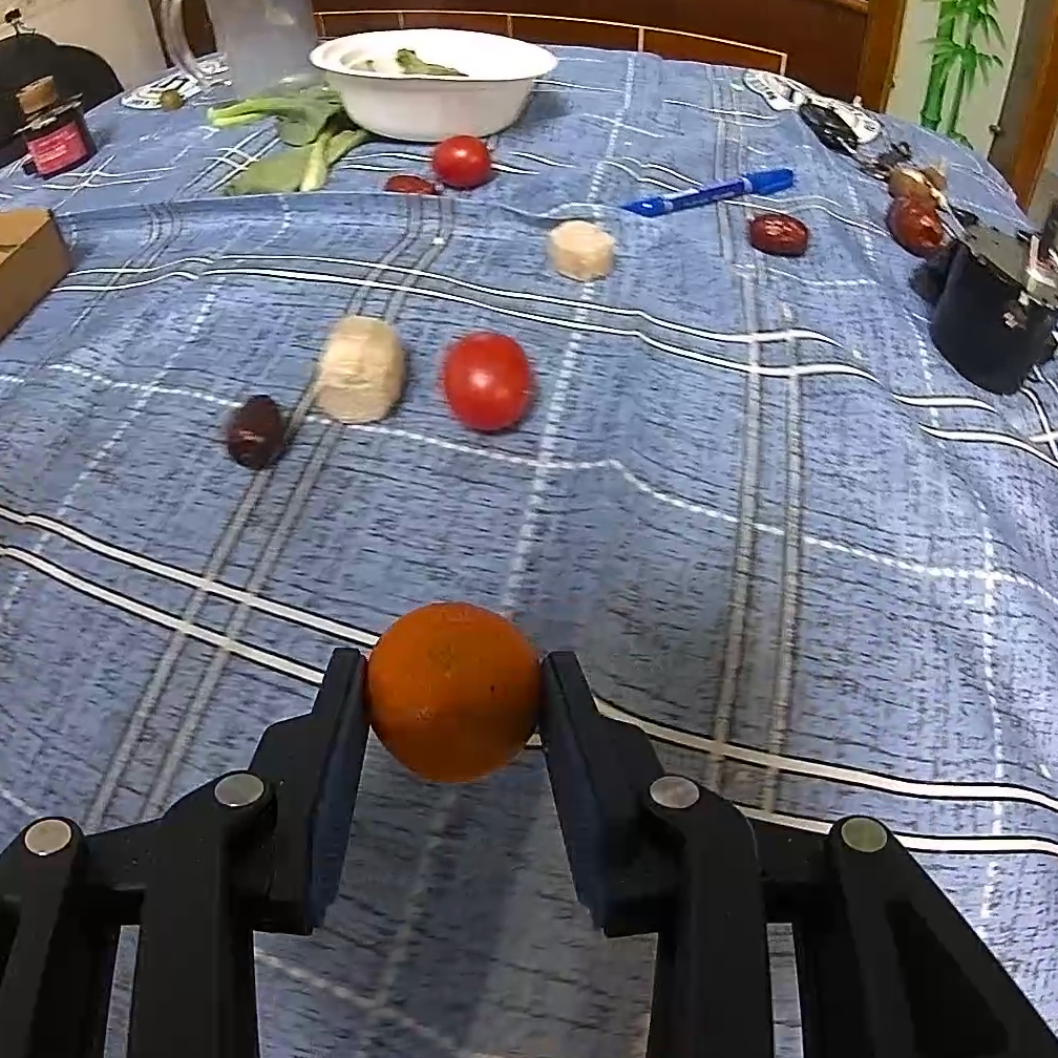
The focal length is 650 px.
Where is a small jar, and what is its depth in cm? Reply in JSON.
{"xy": [56, 133], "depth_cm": 40.6}
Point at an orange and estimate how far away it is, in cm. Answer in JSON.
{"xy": [455, 690], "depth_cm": 10.5}
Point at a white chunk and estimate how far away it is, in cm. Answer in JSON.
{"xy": [363, 369], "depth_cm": 20.2}
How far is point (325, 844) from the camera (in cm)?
7.5
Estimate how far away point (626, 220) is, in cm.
26.4
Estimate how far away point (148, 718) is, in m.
0.156
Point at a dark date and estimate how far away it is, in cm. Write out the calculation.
Position in the image: (255, 432)
Opposite edges: (231, 460), (283, 408)
Size in pixels = sqrt((283 - 231)^2 + (460 - 408)^2) = 74 px
True size: about 2.4 cm
Distance = focal length * true size / size in pixels = 650 * 2.4 / 74 = 21.1 cm
